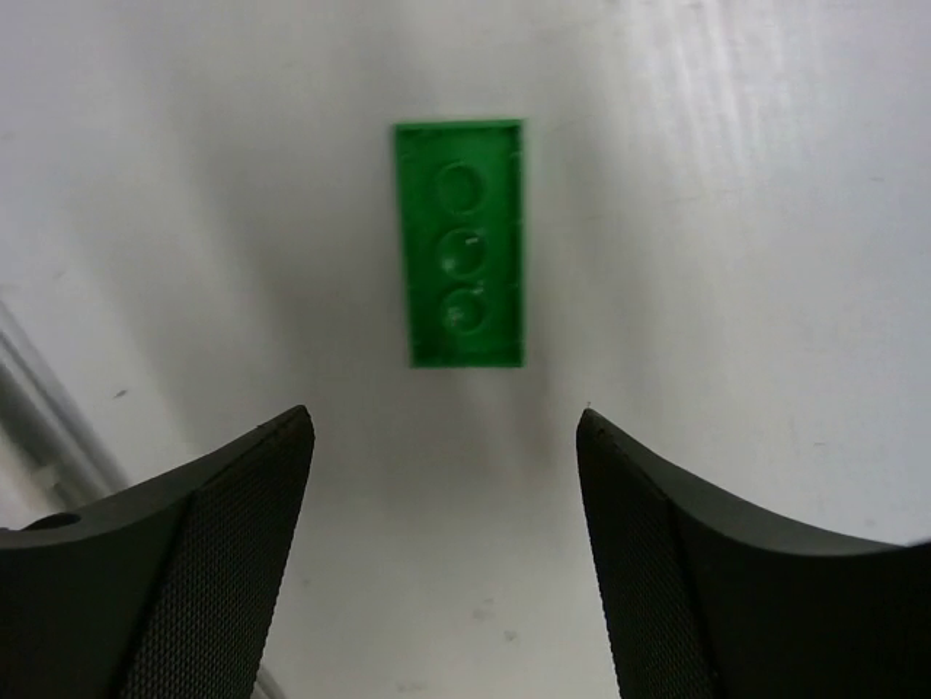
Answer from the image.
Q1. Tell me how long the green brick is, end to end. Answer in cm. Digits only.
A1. 6.6

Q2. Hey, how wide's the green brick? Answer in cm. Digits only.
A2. 3.2

